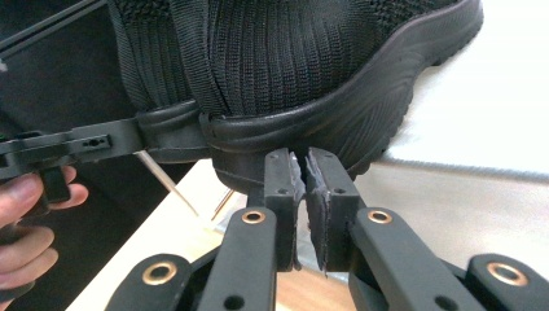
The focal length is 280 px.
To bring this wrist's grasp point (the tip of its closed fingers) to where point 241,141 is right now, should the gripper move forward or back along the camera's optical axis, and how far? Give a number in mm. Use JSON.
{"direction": "forward", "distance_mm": 29}

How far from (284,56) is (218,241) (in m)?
0.344

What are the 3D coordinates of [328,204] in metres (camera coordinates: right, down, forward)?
(0.015, 0.014, 0.079)

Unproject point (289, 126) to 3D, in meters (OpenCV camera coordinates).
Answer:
(0.007, -0.013, 0.127)

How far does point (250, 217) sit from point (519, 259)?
0.281 m

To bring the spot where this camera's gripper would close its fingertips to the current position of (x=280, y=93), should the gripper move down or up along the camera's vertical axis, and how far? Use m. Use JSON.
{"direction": "up", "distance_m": 0.036}

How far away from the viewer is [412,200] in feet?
1.059

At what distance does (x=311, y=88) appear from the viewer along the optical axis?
138 millimetres

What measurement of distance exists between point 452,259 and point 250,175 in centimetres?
22.5

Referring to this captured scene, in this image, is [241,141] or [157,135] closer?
[241,141]

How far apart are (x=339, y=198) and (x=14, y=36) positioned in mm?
1057

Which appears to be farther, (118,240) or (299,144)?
(118,240)

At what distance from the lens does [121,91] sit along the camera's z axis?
3.422 ft

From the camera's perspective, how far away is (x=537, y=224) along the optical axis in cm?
25.0

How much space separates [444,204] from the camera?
0.991ft

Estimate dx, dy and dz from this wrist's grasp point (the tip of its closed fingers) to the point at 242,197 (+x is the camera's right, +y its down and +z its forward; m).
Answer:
(-0.060, 0.063, 0.352)

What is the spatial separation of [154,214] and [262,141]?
49.3cm

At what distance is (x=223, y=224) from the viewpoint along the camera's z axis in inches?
17.14

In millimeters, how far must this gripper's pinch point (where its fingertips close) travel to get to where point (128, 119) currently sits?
137

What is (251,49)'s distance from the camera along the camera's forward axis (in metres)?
0.140

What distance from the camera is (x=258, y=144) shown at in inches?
5.36

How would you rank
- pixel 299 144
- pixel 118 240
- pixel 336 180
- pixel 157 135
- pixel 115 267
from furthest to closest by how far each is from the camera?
pixel 118 240 → pixel 115 267 → pixel 157 135 → pixel 299 144 → pixel 336 180

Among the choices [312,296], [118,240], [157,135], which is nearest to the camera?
[157,135]

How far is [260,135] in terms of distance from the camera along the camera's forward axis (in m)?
0.135

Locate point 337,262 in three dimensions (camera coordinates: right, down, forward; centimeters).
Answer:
(1.8, 3.1, 8.1)

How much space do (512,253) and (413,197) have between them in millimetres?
99

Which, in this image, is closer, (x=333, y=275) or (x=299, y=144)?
(x=299, y=144)
